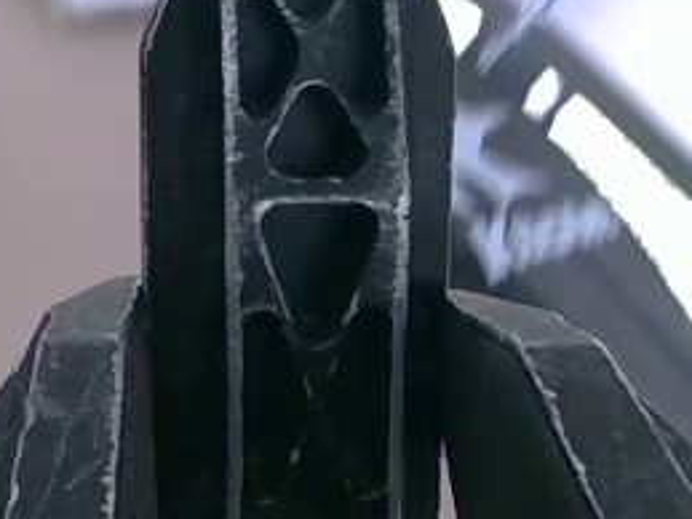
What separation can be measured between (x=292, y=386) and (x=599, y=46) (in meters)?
0.70

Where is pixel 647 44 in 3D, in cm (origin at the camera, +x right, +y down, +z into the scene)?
(20.5, -14.7, 73.8)

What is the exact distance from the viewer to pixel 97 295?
0.282 ft

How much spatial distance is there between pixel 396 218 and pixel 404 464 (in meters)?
0.02

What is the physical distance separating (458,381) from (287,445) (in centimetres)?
1.5

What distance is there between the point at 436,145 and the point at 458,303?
13mm

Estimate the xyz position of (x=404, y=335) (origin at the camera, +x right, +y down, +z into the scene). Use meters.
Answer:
(0.005, 0.006, 0.090)

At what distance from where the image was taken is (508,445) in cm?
7.8

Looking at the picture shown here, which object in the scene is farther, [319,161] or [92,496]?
[319,161]

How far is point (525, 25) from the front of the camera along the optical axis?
770 millimetres

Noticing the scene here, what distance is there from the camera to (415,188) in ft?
0.29

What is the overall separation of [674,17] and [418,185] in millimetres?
693

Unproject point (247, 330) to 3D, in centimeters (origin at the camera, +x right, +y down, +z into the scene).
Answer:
(-0.8, 0.6, 8.7)

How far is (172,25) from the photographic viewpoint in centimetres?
8.6

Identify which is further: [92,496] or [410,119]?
[410,119]

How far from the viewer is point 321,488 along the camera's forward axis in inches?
3.58

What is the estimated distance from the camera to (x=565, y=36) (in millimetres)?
758

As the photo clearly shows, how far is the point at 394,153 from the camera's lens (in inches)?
3.48

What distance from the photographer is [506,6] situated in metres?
0.77

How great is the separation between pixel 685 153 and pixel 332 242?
2.291 ft
